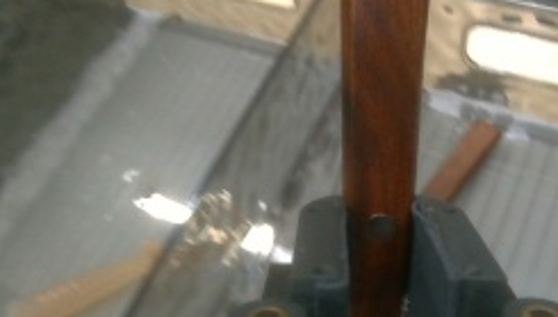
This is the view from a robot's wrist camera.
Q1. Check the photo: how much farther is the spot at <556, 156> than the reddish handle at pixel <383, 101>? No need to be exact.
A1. Close to 17 cm.

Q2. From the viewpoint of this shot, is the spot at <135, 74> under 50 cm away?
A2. Yes

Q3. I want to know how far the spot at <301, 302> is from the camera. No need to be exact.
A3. 7 cm or so.

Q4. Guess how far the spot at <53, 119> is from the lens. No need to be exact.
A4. Approximately 33 cm.

